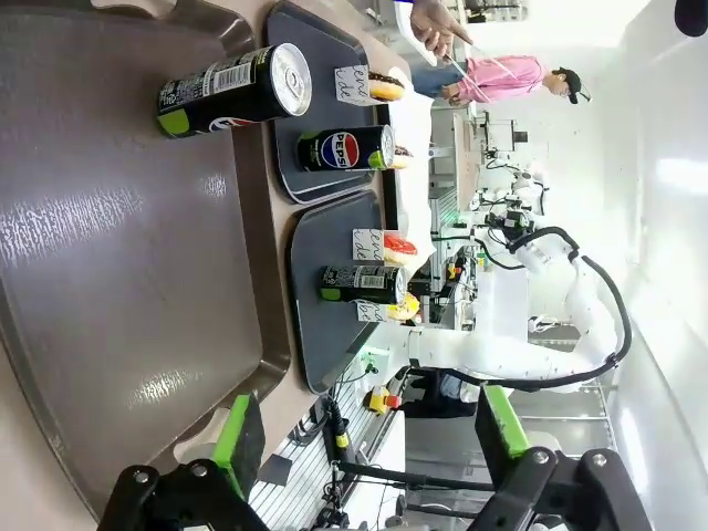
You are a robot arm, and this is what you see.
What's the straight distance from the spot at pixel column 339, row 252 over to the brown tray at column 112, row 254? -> 15.8 in.
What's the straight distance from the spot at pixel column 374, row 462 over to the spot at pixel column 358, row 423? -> 5.9 in.
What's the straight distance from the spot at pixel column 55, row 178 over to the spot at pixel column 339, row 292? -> 15.5 in.
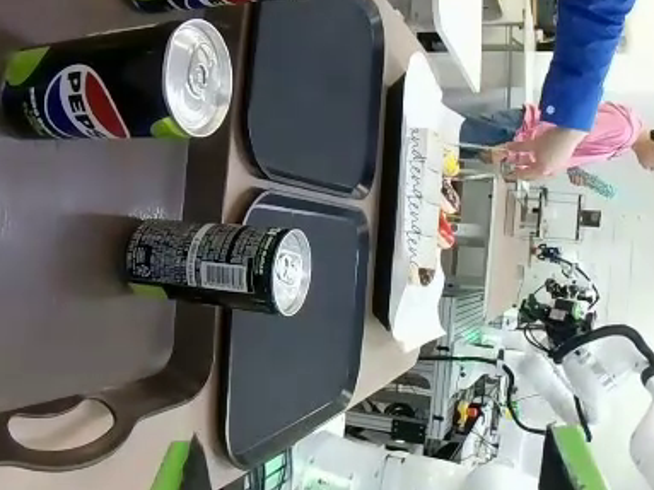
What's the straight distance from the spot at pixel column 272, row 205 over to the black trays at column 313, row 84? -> 6.0 in.
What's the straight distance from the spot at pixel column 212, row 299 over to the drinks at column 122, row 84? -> 6.1 in.
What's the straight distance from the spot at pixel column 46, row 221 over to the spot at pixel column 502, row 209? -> 120.1 in.
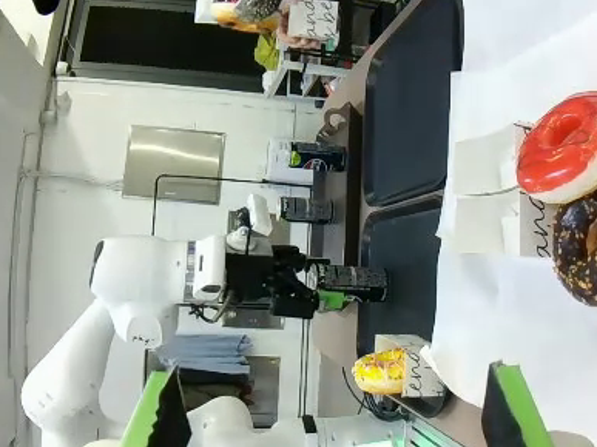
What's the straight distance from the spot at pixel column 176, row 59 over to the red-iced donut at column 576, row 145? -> 189.4 in.
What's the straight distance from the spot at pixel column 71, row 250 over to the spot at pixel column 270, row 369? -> 78.4 in.
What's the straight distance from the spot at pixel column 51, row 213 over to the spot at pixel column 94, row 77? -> 49.4 in.
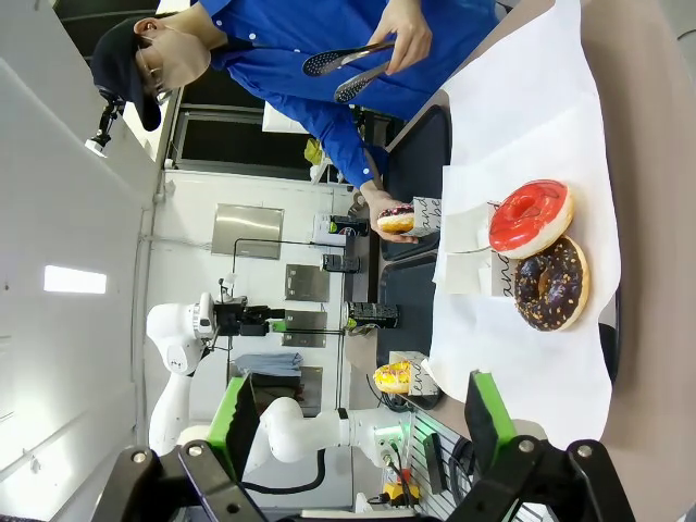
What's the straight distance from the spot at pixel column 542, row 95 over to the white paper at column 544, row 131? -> 1.8 in.
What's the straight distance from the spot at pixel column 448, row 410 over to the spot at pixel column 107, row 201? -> 158.1 in.
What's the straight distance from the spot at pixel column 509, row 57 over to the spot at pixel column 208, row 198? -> 183.6 in.
